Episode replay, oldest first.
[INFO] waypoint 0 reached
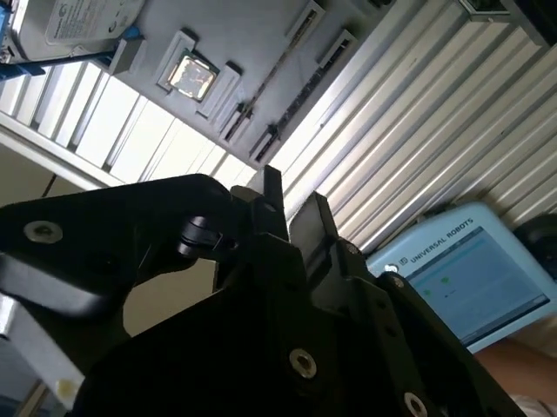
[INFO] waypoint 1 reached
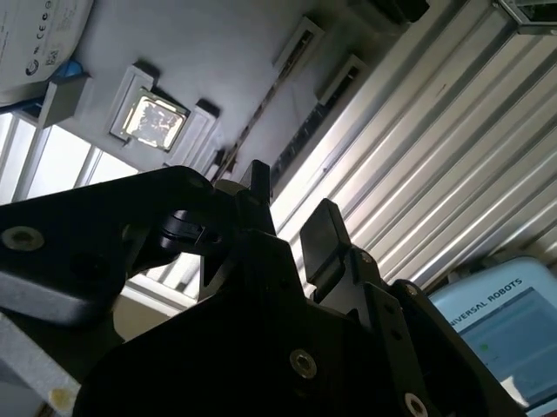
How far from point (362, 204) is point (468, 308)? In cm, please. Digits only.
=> 13.7
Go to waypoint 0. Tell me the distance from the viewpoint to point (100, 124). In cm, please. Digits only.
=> 35.3
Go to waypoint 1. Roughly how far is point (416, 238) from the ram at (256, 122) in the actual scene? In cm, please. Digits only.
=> 17.7
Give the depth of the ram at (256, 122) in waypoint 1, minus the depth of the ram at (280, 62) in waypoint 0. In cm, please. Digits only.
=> -6.6
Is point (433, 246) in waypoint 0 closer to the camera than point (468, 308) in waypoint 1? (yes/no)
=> No.
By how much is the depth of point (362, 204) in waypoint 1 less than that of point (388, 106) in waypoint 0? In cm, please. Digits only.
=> 4.9
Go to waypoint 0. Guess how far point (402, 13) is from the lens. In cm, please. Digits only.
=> 30.1
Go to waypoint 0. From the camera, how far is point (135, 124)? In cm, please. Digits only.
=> 35.3
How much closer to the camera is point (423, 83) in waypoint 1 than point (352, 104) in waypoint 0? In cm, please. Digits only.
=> 9.7
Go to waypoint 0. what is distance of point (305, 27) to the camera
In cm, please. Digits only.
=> 28.5
